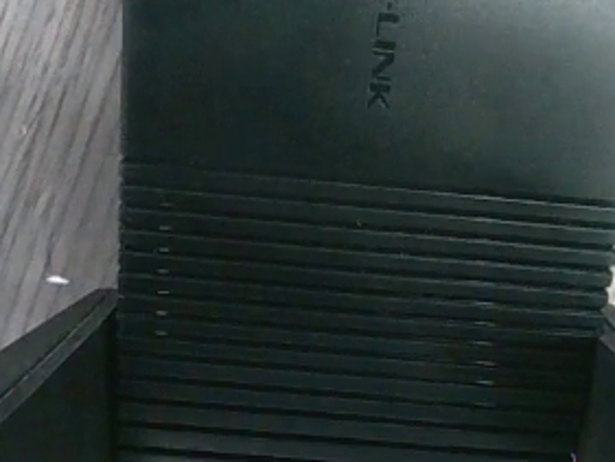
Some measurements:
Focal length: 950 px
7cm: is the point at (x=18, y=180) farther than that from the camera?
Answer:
yes
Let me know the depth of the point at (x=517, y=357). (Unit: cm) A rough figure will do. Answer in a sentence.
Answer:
It's 13cm away.
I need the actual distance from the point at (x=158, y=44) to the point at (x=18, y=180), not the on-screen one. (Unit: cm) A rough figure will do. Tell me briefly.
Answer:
roughly 5cm
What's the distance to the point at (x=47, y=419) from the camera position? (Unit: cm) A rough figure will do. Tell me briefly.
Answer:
Looks like 11cm.
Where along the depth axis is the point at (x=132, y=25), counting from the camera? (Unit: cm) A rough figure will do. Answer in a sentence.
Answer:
The point at (x=132, y=25) sits about 11cm away.
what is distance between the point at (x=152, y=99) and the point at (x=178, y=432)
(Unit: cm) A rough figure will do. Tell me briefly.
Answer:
Estimated: 5cm.
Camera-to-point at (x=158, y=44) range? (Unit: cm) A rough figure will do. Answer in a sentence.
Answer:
The camera is 11cm from the point at (x=158, y=44).
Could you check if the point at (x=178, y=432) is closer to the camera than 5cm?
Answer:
no
